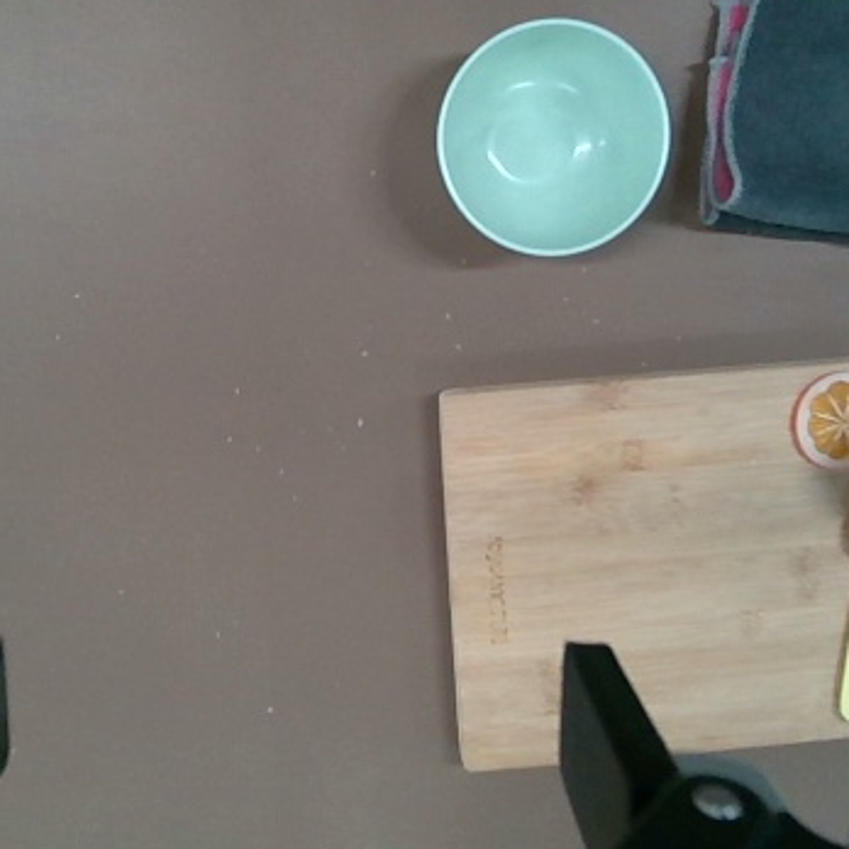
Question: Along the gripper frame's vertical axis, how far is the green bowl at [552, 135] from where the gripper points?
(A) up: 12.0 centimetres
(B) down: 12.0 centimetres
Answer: A

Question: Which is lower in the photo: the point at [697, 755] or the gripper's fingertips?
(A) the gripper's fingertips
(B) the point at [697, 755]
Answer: B

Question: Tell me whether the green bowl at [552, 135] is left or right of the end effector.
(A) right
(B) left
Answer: A

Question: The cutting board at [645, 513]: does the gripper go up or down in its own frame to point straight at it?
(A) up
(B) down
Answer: B

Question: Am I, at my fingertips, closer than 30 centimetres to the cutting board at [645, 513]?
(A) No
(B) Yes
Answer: A

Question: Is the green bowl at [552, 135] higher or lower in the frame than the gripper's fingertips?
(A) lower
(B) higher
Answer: B

